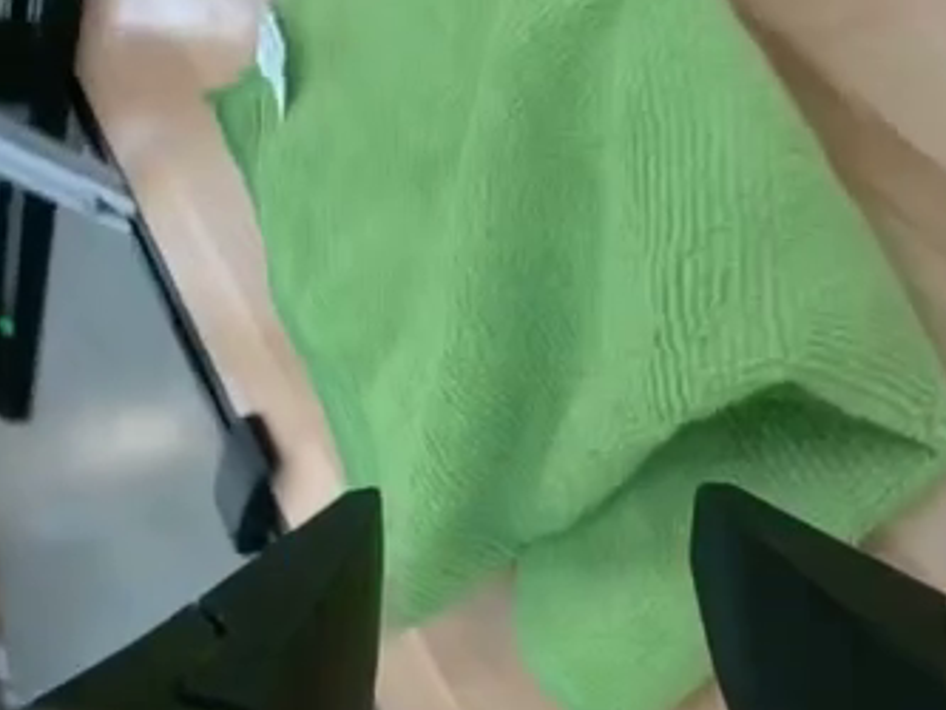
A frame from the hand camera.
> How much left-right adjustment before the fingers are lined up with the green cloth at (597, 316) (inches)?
0.7 right
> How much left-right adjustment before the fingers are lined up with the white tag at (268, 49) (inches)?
2.5 left
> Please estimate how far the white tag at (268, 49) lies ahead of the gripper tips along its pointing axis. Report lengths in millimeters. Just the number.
186
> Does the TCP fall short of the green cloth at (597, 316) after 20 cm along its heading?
no
